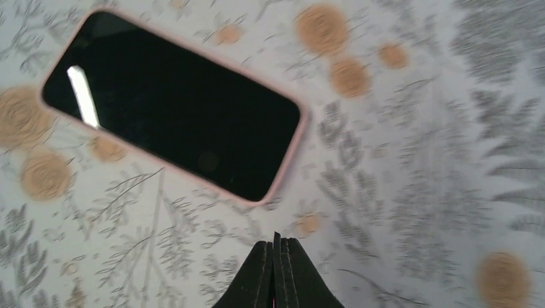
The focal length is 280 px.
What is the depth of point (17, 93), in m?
0.168
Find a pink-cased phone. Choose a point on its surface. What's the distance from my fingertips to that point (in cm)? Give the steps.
Where the fingertips would meet: pixel (279, 254), depth ≈ 9.5 cm
Pink-cased phone: pixel (227, 63), depth ≈ 18.6 cm
Forward = object depth - fingertip depth = 18.6 - 9.5 = 9.1 cm
Right of the fingertips ≈ -3.3 cm
Down from the fingertips ≈ -9.6 cm
Distance = √(forward² + right² + down²) = √(9.1² + (-3.3)² + (-9.6)²) = 13.6 cm
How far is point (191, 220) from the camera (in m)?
0.169
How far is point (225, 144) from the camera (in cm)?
17.5
